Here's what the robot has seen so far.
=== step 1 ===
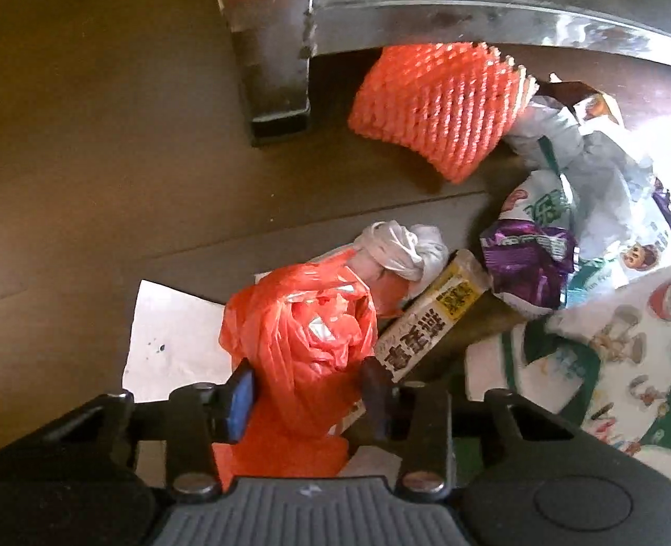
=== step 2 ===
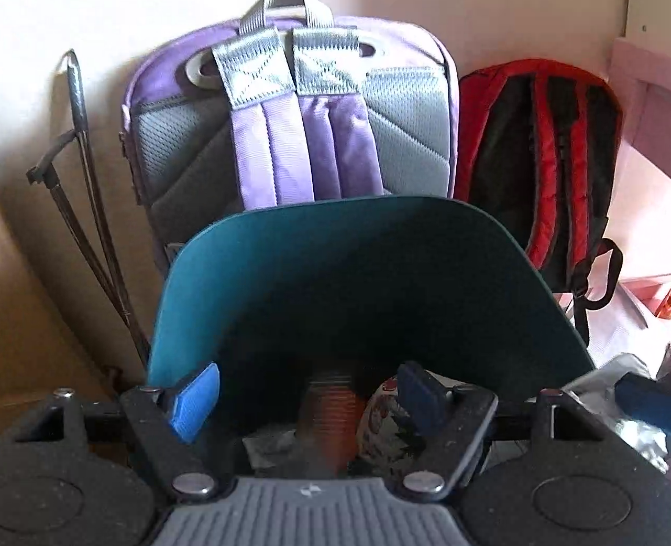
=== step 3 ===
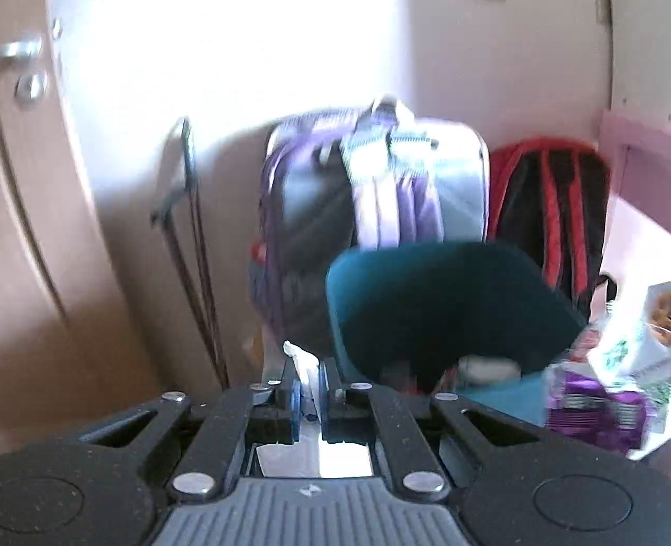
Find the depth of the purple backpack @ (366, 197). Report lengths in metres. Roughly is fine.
The camera is 0.43 metres from the purple backpack @ (366, 197).

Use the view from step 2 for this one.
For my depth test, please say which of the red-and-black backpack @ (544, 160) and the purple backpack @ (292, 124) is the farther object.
The red-and-black backpack is the farther one.

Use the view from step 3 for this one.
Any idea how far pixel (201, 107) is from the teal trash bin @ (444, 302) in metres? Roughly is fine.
Close to 0.47 metres.

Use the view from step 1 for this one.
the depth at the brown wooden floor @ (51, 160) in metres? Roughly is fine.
It's about 0.19 metres away.

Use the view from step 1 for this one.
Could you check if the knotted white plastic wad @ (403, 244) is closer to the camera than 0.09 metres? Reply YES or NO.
NO

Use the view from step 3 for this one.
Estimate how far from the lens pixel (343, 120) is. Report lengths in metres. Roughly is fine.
That's 0.42 metres.

